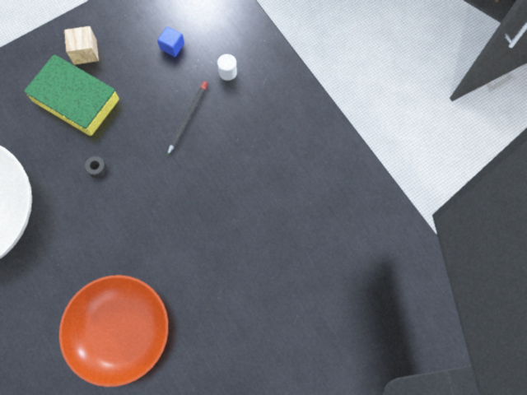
### How much larger is the depth of the spot at pixel (377, 104) than that of the bowl near (114, 331), in inches? No need to be exact.
Around 39 inches

### Give an estimate of the distance between the bowl near (114, 331) and the spot at pixel (509, 183). Measure in inches. No need to be exact.
Around 21 inches

### i need the depth for the pen near (188, 116)
Measure in inches. No need to be exact.
Around 33 inches

### How far does the camera sit from the spot at pixel (446, 290), in inches? No need to be exact.
Around 31 inches

### Find the distance between the pen near (188, 116) and the cylinder near (227, 67). Measure in inches. No need to be exact.
Around 4 inches

